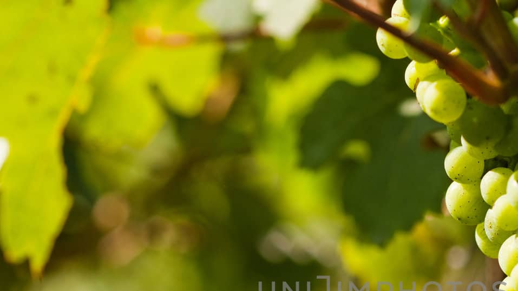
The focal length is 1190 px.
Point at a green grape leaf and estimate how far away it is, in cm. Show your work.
Location: (389, 152)
Endpoints: (342, 81), (411, 225)
Span in the image = √((411 - 342)² + (225 - 81)²) = 160 px
Real span ≈ 5.7 cm
Distance = focal length × real span / span in the image = 1190 × 5.7 / 160 = 42.4 cm
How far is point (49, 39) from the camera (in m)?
0.384
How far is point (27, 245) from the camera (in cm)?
39.9
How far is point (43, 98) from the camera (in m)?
0.390
